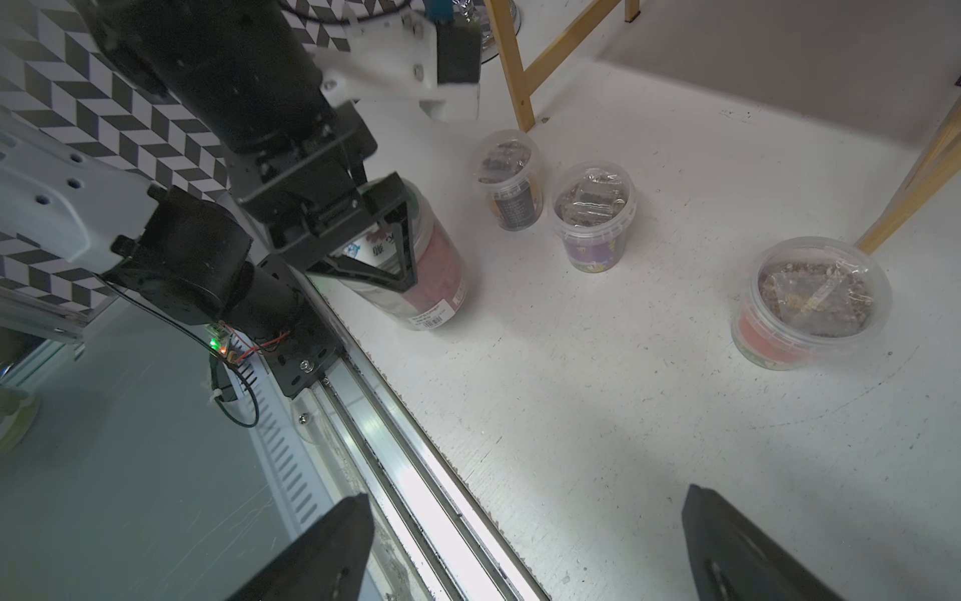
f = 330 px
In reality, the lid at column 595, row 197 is 62 millimetres wide.
